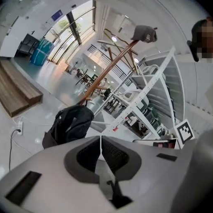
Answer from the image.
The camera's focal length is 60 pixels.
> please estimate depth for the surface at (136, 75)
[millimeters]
878
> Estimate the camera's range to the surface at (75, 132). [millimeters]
407
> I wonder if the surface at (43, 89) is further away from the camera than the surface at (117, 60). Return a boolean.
true
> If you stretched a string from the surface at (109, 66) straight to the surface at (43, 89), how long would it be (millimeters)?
1289
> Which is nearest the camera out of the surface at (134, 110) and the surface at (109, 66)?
surface at (109, 66)
